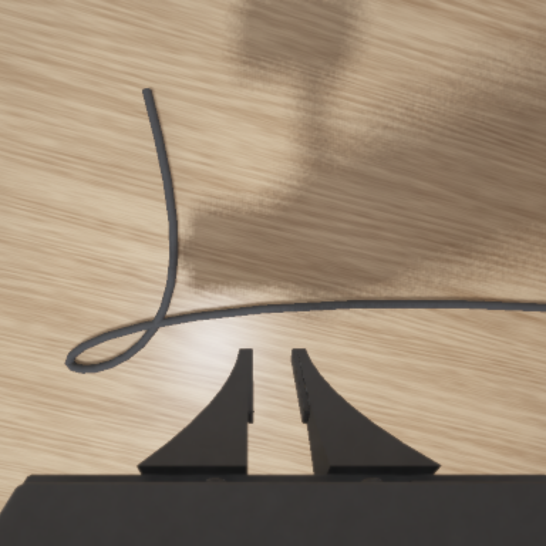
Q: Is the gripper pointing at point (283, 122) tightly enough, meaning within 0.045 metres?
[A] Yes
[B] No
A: B
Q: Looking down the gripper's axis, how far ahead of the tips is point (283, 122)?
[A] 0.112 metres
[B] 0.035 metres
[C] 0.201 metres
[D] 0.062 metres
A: A
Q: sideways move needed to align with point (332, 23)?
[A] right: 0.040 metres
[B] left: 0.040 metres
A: A
